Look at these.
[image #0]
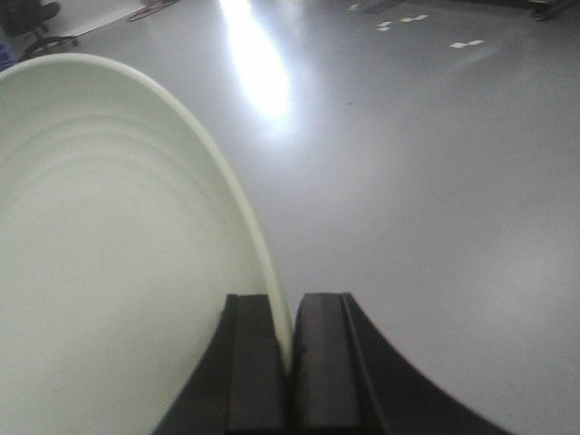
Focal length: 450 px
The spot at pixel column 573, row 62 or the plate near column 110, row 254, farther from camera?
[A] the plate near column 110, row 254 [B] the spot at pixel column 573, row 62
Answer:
[B] the spot at pixel column 573, row 62
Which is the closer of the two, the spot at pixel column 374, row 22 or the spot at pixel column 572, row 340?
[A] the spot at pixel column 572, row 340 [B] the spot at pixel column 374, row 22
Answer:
[A] the spot at pixel column 572, row 340
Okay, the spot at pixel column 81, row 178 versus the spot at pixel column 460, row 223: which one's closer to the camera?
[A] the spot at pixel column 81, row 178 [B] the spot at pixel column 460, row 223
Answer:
[A] the spot at pixel column 81, row 178
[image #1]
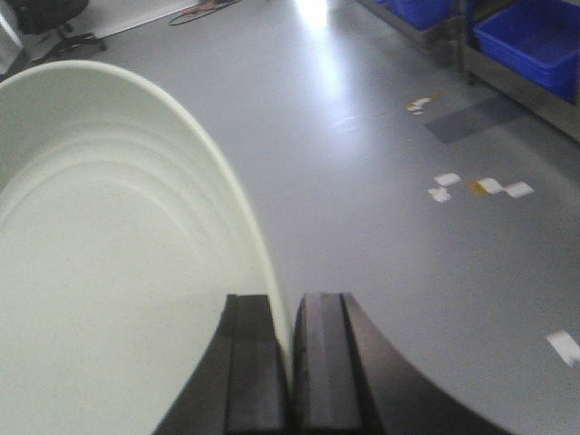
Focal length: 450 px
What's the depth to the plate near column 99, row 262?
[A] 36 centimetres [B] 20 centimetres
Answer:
[B] 20 centimetres
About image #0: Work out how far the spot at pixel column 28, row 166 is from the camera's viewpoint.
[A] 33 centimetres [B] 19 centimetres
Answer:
[B] 19 centimetres
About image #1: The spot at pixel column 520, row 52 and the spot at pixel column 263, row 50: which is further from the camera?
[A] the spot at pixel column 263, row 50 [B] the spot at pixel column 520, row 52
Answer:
[A] the spot at pixel column 263, row 50
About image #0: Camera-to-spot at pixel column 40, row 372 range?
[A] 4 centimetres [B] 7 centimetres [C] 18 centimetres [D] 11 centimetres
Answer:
[C] 18 centimetres
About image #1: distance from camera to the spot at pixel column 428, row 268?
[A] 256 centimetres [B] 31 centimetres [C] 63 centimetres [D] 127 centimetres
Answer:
[D] 127 centimetres
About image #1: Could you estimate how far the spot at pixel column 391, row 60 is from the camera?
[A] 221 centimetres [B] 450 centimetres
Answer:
[A] 221 centimetres
